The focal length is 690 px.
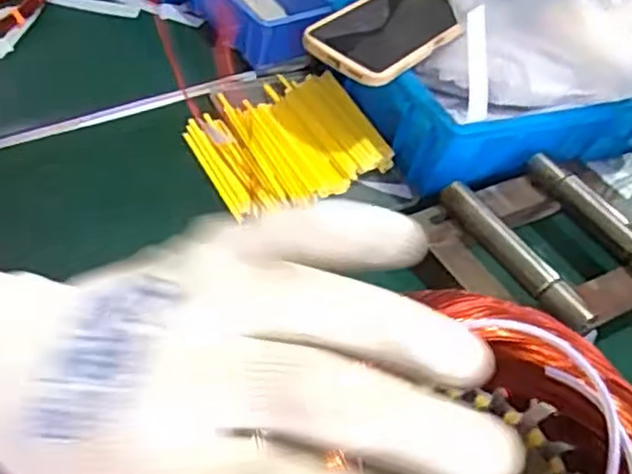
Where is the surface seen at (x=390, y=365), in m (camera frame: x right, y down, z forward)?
(0.017, 0.031, 0.178)

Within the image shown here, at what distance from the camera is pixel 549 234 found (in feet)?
2.050

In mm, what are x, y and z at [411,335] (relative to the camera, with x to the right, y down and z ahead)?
(23, 24, 180)

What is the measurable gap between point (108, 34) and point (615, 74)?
45.6cm

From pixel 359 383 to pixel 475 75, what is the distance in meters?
0.406

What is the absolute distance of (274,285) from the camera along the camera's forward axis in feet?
0.629

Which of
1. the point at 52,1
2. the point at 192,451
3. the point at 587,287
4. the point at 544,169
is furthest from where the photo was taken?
the point at 52,1

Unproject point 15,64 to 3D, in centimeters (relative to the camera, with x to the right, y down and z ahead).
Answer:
(-28.1, -16.2, 60.0)

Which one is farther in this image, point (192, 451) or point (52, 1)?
point (52, 1)

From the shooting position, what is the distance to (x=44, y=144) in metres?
0.544

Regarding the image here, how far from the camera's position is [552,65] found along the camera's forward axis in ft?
1.866

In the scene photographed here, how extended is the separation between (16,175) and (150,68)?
0.567 feet

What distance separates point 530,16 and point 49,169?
0.397 meters

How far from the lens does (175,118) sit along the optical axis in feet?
1.985

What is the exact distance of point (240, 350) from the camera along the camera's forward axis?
18.2 cm

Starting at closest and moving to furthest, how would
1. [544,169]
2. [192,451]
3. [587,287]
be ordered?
1. [192,451]
2. [587,287]
3. [544,169]

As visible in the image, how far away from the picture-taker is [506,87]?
1.939ft

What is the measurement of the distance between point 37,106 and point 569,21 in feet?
1.405

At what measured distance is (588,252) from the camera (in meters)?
0.619

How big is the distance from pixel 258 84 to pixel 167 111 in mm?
91

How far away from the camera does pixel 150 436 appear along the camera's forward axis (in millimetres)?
171

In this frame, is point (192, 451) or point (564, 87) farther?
point (564, 87)
